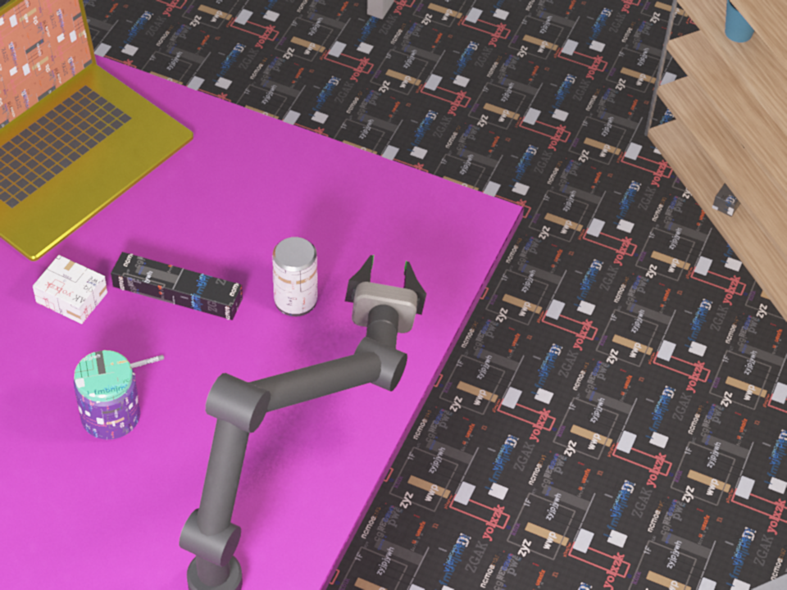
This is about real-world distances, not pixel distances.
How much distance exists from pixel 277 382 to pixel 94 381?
0.361 metres

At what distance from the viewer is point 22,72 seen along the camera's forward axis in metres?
2.853

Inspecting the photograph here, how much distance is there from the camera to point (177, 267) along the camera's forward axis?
2.694 m

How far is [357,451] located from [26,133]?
0.812m

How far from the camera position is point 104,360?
2.494 meters

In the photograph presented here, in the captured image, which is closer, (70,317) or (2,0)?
(70,317)

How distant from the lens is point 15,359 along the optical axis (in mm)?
2627

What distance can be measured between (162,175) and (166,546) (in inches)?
26.93

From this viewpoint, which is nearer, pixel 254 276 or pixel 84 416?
pixel 84 416

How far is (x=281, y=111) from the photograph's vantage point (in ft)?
12.367

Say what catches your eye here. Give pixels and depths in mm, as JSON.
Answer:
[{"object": "jar", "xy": [106, 395], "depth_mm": 2459}, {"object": "laptop", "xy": [67, 127], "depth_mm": 2894}]

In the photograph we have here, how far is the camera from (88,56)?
116.46 inches

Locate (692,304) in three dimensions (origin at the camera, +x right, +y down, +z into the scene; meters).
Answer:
(0.595, 0.019, 3.490)

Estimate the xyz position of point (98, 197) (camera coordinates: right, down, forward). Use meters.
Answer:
(-0.472, -0.156, 2.806)

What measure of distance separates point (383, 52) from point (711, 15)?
803mm

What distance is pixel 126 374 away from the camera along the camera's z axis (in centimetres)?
248.1

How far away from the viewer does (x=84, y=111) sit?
2.916 metres

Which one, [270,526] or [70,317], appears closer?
[270,526]
